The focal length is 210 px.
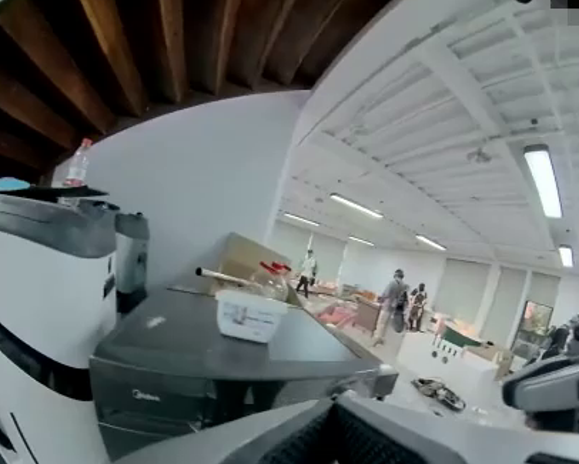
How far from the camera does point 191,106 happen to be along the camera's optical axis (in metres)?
1.575

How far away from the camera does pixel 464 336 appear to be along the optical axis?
3232mm

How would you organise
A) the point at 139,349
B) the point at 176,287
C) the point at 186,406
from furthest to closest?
1. the point at 176,287
2. the point at 139,349
3. the point at 186,406

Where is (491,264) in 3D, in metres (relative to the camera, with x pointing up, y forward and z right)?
(-0.514, 3.762, 4.760)

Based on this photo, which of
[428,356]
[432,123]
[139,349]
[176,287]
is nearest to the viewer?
[139,349]

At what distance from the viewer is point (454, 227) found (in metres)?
3.604

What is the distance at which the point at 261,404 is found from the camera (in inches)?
12.00

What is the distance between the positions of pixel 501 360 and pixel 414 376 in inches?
76.28

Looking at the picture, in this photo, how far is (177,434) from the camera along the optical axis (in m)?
0.260

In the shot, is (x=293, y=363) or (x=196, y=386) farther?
(x=293, y=363)

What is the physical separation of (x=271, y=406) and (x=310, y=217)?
5.015 metres

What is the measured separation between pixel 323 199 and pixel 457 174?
2702 mm

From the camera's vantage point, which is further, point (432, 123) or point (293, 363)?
point (432, 123)

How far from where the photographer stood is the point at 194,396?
0.280 meters

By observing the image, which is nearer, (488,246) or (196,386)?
(196,386)

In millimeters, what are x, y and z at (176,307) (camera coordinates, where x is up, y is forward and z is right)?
(-201, 573, -333)

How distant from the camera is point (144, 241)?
3.993ft

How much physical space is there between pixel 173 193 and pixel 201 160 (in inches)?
12.39

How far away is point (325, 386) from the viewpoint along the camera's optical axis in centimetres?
34.8

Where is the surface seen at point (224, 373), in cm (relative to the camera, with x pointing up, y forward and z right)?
(-22.8, 30.9, -11.8)

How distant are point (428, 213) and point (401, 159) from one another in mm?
1602

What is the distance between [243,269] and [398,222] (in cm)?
418.4

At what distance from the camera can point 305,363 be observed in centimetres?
39.7
